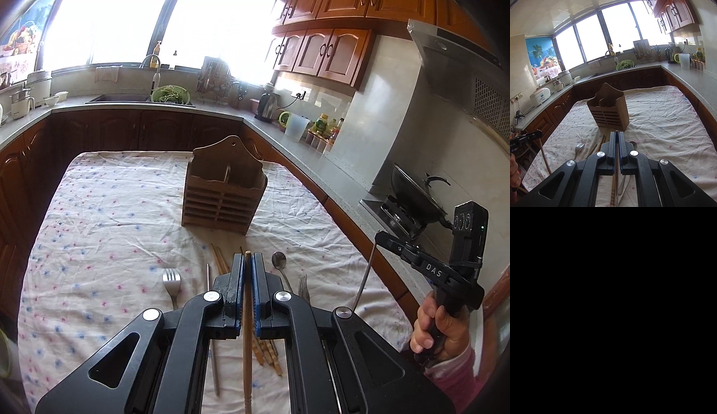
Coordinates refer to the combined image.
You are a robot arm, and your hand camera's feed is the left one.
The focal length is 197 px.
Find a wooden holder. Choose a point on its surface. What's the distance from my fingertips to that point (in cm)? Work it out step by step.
Where the fingertips would meet: pixel (244, 259), depth ~ 13.1 cm
Wooden holder: pixel (223, 197), depth ~ 36.3 cm
Forward = object depth - fingertip depth = 36.3 - 13.1 = 23.2 cm
Right of the fingertips ~ -4.0 cm
Down from the fingertips ~ -5.5 cm
Distance = sqrt(forward**2 + right**2 + down**2) = sqrt(23.2**2 + (-4.0)**2 + (-5.5)**2) = 24.2 cm
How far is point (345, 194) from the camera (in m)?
0.679
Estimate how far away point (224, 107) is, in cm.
145.0
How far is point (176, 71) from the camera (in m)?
1.338
